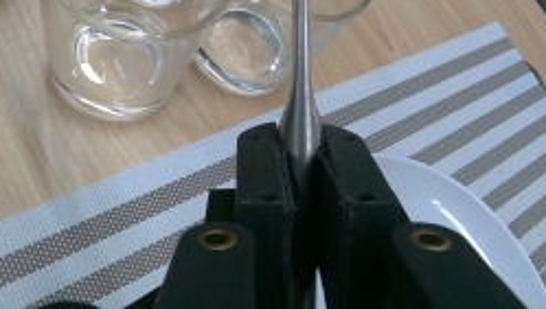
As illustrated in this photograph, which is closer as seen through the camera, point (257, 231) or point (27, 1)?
point (257, 231)

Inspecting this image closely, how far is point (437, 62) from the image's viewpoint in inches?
13.36

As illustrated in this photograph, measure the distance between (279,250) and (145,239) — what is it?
154mm

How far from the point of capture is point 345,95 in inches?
11.65

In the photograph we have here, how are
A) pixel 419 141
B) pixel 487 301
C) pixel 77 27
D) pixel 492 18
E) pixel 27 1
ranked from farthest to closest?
pixel 492 18, pixel 419 141, pixel 27 1, pixel 77 27, pixel 487 301

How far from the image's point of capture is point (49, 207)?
0.679ft

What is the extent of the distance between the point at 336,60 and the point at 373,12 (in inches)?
2.30

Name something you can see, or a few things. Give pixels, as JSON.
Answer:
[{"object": "rod", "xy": [299, 25]}]

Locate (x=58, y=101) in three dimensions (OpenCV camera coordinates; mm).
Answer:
(-104, -25, 225)

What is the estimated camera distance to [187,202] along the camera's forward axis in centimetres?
23.3

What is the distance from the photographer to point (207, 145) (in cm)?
24.7

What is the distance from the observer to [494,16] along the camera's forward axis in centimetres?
38.7

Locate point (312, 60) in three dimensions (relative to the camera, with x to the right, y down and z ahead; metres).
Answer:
(0.024, -0.059, 0.295)

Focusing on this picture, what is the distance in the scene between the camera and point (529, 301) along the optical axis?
0.900ft

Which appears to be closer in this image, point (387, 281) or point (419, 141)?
point (387, 281)

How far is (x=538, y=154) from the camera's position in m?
0.347

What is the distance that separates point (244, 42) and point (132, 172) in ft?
0.310

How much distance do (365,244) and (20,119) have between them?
19.3 cm
